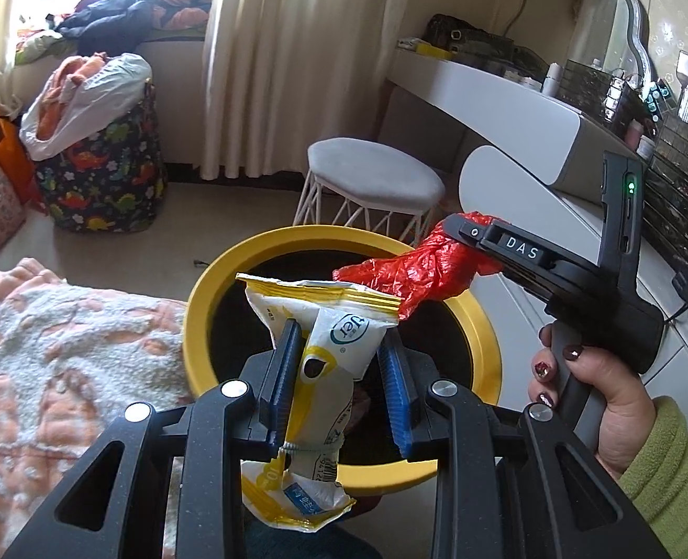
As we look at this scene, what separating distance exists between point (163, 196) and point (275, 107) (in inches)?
22.36

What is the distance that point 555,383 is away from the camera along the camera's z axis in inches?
6.17

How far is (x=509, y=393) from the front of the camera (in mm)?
515

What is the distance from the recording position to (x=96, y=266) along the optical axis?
83.4 cm

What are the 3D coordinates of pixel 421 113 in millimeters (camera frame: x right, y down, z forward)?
(328, -683, 1190)

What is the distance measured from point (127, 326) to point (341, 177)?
1.771 feet

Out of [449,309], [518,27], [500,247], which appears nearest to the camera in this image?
[500,247]

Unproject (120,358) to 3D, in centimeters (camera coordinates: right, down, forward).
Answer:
(-17.3, 6.6, 20.3)

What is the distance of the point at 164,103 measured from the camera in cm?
98.2

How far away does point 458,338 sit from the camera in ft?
1.001

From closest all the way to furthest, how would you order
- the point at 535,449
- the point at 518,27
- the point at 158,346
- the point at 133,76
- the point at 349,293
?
the point at 535,449
the point at 349,293
the point at 158,346
the point at 133,76
the point at 518,27

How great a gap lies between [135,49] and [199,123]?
1.428ft

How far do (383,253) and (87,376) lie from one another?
31.2 cm

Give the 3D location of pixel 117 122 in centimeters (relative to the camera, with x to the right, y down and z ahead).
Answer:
(-67.3, -45.2, 69.6)

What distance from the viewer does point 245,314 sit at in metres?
0.303

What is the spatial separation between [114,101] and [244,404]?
3.326ft

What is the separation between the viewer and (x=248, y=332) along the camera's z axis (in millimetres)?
307

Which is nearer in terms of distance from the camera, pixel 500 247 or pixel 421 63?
pixel 500 247

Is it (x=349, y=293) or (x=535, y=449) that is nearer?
(x=535, y=449)

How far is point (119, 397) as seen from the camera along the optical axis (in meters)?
0.176

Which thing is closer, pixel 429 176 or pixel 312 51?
pixel 429 176

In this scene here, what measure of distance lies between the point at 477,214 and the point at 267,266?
0.203 m

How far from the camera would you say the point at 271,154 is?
1.178 metres
